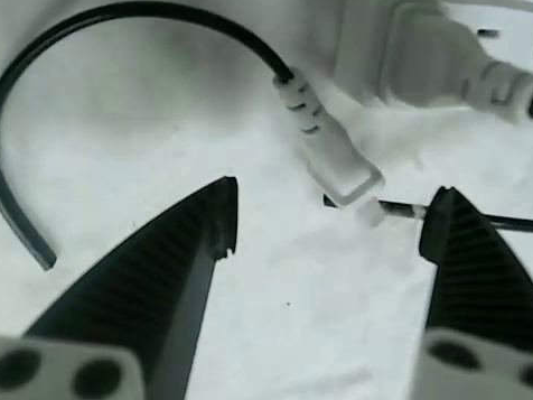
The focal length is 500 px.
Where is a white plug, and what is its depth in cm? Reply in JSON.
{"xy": [347, 176], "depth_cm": 14.7}
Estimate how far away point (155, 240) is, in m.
0.11
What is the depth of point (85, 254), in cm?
14.2
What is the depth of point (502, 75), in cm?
9.8
